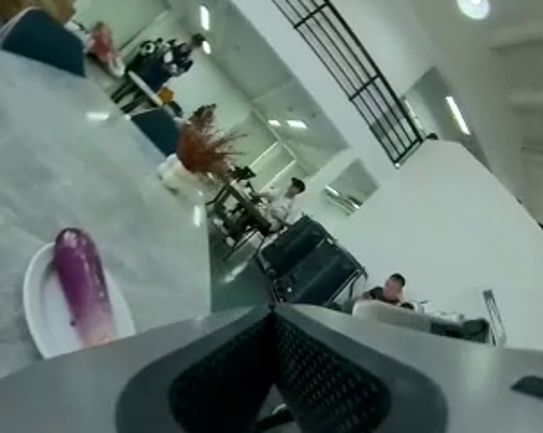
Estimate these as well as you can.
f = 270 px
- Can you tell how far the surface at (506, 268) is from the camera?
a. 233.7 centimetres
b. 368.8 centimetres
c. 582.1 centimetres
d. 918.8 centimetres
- a
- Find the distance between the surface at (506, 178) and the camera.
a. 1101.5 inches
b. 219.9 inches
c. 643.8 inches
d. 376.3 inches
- b
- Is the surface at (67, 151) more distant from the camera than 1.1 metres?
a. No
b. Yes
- a
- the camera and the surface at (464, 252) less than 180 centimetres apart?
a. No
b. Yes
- a
